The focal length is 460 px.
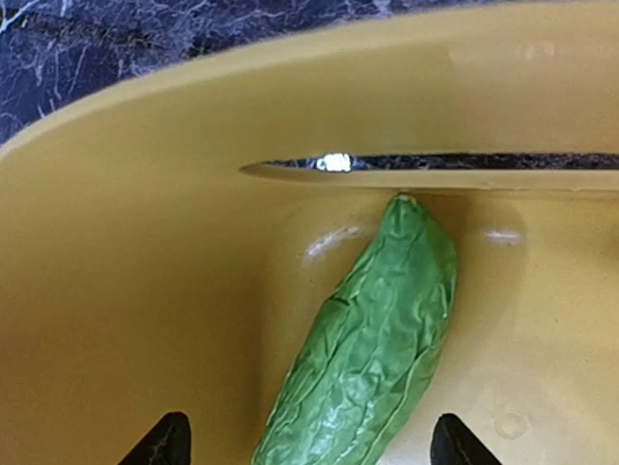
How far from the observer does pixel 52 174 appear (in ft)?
0.23

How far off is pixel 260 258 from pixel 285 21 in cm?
9.1

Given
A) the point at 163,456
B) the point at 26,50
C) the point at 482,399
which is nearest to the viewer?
the point at 163,456

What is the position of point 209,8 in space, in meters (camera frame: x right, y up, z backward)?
(-0.045, 0.099, -0.188)

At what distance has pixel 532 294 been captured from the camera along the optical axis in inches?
4.93

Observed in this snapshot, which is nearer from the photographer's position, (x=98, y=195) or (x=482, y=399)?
(x=98, y=195)

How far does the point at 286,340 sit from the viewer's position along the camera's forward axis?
0.17 meters

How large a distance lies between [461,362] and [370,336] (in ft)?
0.14

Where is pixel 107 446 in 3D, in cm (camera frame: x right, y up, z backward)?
(-6.0, -6.4, -12.0)

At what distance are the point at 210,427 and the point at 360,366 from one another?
6.9 cm

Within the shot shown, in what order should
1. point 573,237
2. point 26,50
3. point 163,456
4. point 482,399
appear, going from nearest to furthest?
point 163,456, point 573,237, point 482,399, point 26,50

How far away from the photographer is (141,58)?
0.22 m

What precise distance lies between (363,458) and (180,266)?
0.08m

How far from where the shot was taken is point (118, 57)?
0.23 m

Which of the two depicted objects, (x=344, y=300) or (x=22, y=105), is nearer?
(x=344, y=300)

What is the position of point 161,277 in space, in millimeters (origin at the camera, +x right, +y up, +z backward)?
(-40, -12, -122)

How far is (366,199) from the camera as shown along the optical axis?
144 mm

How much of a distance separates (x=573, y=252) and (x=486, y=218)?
0.03 meters

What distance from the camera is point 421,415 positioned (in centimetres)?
15.1

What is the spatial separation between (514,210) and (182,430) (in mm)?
104

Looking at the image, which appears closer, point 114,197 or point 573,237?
point 114,197

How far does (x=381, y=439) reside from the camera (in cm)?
12.9

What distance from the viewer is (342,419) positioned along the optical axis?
0.409ft
